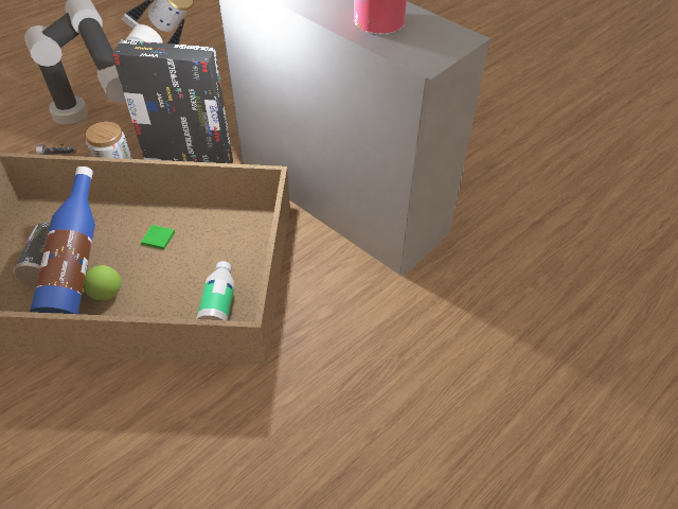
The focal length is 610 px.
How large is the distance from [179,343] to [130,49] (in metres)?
0.597

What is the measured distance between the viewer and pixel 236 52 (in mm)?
1197

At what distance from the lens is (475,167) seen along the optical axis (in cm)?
146.7

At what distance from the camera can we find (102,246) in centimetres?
129.0

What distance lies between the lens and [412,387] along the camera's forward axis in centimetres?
108.3

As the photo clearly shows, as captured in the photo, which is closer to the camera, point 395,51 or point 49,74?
point 395,51

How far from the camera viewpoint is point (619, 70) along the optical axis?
5.738 feet

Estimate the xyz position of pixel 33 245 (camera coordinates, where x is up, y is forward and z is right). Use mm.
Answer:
(17, 1193, -578)

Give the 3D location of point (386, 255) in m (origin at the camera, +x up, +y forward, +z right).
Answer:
(-0.001, 1.241, 0.096)

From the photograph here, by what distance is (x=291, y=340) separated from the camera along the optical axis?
114.6 cm

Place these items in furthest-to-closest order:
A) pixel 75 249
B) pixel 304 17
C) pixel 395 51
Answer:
pixel 75 249, pixel 304 17, pixel 395 51

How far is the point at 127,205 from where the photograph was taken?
1368 millimetres

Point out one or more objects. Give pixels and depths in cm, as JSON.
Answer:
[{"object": "box", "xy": [175, 101], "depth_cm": 129.1}, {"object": "tile", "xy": [158, 237], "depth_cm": 129.6}, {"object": "bolt", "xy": [46, 150], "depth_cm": 145.8}]

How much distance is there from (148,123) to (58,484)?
73.8cm

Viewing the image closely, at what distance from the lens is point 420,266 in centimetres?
126.3

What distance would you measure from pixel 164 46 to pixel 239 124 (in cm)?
21.4

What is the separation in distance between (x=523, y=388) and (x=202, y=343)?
0.572 metres

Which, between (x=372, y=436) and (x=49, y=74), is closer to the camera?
(x=372, y=436)
